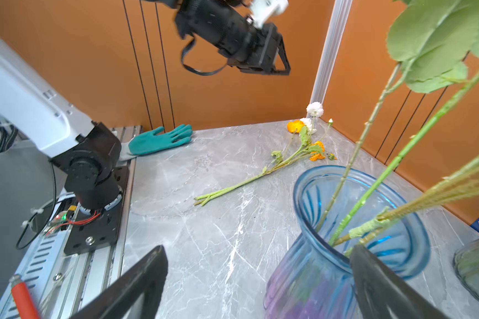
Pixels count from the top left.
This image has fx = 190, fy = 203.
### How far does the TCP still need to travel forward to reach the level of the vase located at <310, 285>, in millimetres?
39 millimetres

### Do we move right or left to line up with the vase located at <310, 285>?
right

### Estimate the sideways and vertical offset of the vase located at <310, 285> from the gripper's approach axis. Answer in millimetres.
right 46 millimetres and down 94 millimetres

